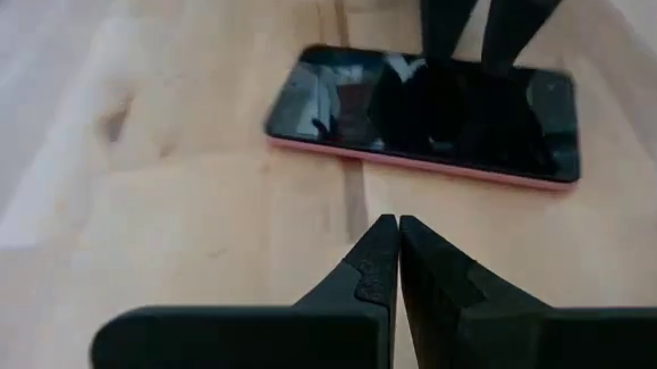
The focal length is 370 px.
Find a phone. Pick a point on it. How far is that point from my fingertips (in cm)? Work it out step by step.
Where the fingertips would meet: pixel (400, 232), depth ~ 11.0 cm
Phone: pixel (414, 111), depth ~ 19.5 cm
Ahead = object depth - fingertip depth = 19.5 - 11.0 = 8.5 cm
Right of the fingertips ~ 1.6 cm
Down from the fingertips ~ -4.9 cm
Distance = sqrt(ahead**2 + right**2 + down**2) = sqrt(8.5**2 + 1.6**2 + (-4.9)**2) = 9.9 cm
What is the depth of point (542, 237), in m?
0.155
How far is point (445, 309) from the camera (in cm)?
6.4
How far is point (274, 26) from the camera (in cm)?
25.1
